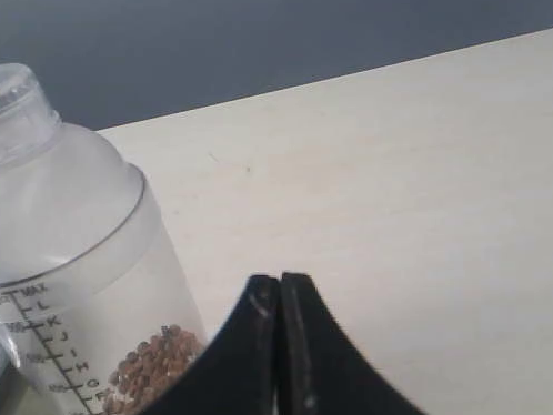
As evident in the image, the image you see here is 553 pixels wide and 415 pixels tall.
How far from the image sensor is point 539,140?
0.423 metres

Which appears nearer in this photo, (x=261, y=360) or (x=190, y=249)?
(x=261, y=360)

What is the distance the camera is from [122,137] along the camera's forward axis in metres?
0.615

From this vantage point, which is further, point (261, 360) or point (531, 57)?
point (531, 57)

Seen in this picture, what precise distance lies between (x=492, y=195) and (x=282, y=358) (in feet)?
1.075

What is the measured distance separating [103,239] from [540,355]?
0.223 metres

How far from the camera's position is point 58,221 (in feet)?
0.627

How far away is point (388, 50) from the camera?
0.925 m

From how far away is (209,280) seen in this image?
38.8 cm

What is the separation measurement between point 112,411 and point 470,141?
338 mm

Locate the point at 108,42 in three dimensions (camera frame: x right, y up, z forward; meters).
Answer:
(-0.290, 0.285, 0.935)

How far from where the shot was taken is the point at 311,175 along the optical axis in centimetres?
46.1

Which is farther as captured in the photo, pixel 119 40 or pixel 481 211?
pixel 119 40

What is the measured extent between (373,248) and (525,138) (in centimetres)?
16.5

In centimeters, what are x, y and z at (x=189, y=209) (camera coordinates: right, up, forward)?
(-7.4, -0.1, 46.5)

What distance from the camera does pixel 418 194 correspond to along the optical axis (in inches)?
15.97

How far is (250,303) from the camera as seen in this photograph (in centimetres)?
10.1

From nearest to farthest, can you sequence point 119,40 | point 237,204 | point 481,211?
point 481,211 → point 237,204 → point 119,40

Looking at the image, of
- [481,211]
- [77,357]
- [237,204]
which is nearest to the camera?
[77,357]

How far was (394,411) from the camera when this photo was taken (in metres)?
0.070

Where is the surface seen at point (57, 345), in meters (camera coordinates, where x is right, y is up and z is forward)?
(-0.080, -0.050, 0.208)

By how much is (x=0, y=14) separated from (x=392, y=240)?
0.825 metres

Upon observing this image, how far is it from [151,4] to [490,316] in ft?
2.527
